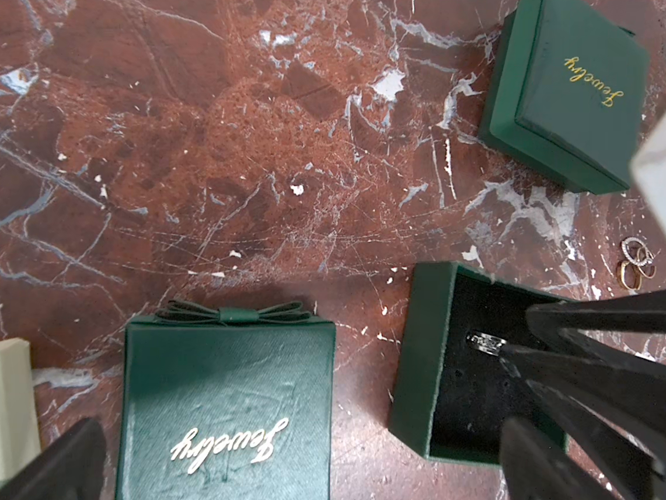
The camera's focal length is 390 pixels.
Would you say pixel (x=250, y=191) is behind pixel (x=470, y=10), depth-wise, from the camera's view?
No.
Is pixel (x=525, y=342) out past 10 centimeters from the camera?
Yes.
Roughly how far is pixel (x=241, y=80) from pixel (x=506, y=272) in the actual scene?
17.9 centimeters.
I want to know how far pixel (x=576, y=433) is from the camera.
16.6 centimeters.
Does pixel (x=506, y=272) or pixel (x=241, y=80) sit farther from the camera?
Pixel (x=506, y=272).
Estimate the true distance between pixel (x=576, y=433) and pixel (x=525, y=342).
6.0 centimeters.
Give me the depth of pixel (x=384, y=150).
21.1 centimeters.
